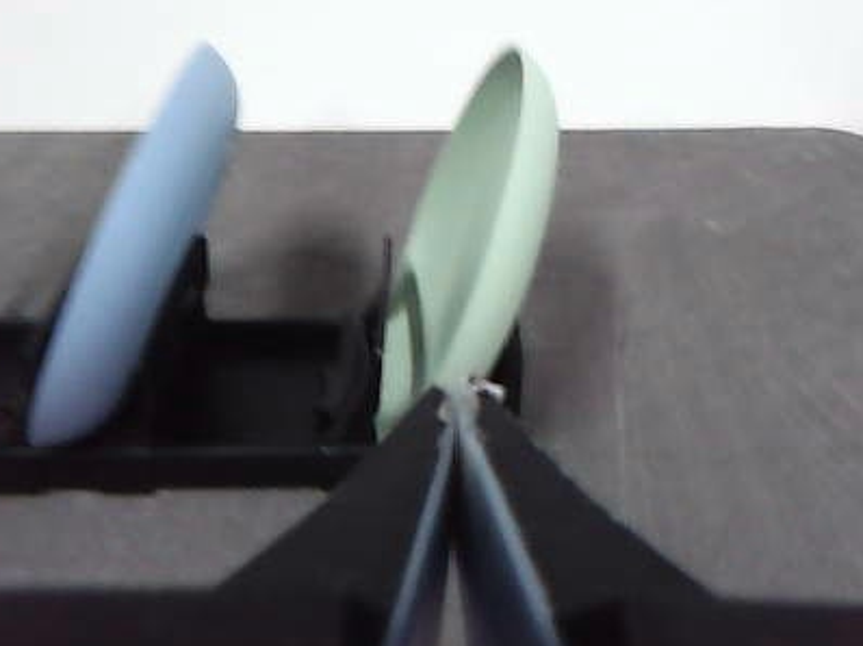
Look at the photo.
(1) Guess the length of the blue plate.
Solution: Approximately 18.0 cm.
